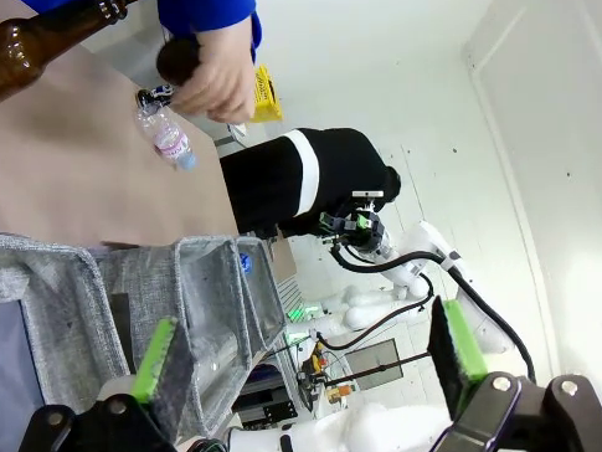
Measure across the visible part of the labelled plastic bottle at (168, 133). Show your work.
Physical span ~ 5.6 cm
Edges: (154, 144), (179, 126)
Apparent span = sqrt((179 - 154)**2 + (144 - 126)**2) = 31 px
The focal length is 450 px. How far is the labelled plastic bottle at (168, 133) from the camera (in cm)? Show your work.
Depth = focal length * physical span / apparent span = 450 * 5.6 / 31 = 81.3 cm
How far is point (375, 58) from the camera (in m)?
3.39
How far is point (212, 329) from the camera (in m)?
0.69
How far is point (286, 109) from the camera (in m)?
3.85
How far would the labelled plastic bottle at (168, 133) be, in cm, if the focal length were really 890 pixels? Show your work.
Depth = focal length * physical span / apparent span = 890 * 5.6 / 31 = 160.8 cm
